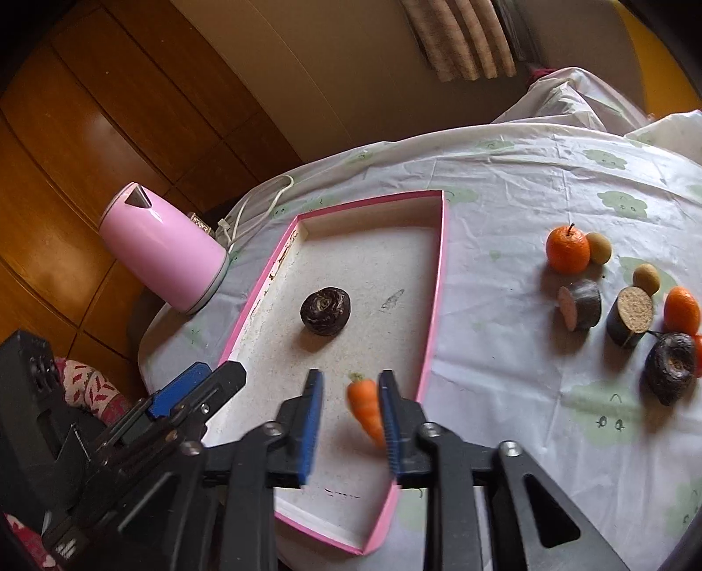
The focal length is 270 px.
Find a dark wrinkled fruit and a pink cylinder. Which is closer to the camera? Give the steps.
Dark wrinkled fruit: at (325, 312), depth: about 21.9 cm
Pink cylinder: at (169, 252), depth: about 34.2 cm
Comparison: 21.9 < 34.2
Closer to the camera: dark wrinkled fruit
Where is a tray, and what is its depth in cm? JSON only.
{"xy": [378, 248], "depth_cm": 26.5}
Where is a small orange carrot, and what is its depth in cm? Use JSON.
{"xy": [359, 407], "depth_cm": 15.3}
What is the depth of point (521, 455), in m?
0.060
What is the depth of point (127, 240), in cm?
29.4
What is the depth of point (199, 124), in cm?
98.1
